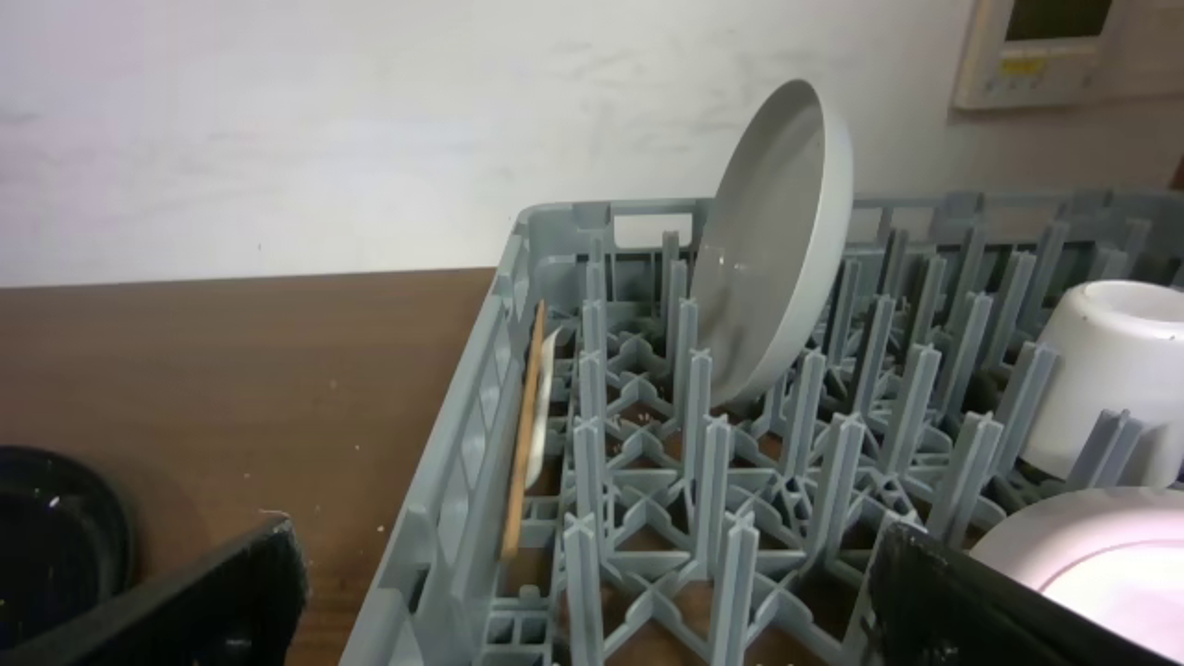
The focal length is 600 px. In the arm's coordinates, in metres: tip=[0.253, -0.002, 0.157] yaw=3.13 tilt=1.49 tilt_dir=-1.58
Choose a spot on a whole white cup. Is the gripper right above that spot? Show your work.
Whole white cup: pixel (1116, 324)
Where the gripper would land: below the picture
Error right in the picture ~ 0.230 m
Error up in the picture ~ 0.165 m
Picture right, in the arm's axes = (cos(yaw), sin(yaw)) = (cos(3.13), sin(3.13)) = (-1.000, 0.012)
Picture up, in the arm's axes = (-sin(yaw), cos(yaw)) = (-0.012, -1.000)
Move = error right * picture right + error up * picture up = 0.230 * (-1.000, 0.012) + 0.165 * (-0.012, -1.000) = (-0.232, -0.162) m
New position = tip + move = (0.253, -0.002) + (-0.232, -0.162) = (0.021, -0.164) m
Length of the move = sqrt((-0.232)**2 + (-0.162)**2) = 0.283 m
Lined up (within 0.02 m)? 0.283 >= 0.02, so no
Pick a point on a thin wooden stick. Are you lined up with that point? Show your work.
Thin wooden stick: pixel (511, 533)
Where the gripper would land: below the picture
Error right in the picture ~ -0.043 m
Error up in the picture ~ 0.131 m
Picture right, in the arm's axes = (cos(yaw), sin(yaw)) = (cos(3.13), sin(3.13)) = (-1.000, 0.012)
Picture up, in the arm's axes = (-sin(yaw), cos(yaw)) = (-0.012, -1.000)
Move = error right * picture right + error up * picture up = -0.043 * (-1.000, 0.012) + 0.131 * (-0.012, -1.000) = (0.041, -0.132) m
New position = tip + move = (0.253, -0.002) + (0.041, -0.132) = (0.294, -0.134) m
Length of the move = sqrt(0.041**2 + (-0.132)**2) = 0.138 m
Lined up (within 0.02 m)? 0.138 >= 0.02, so no
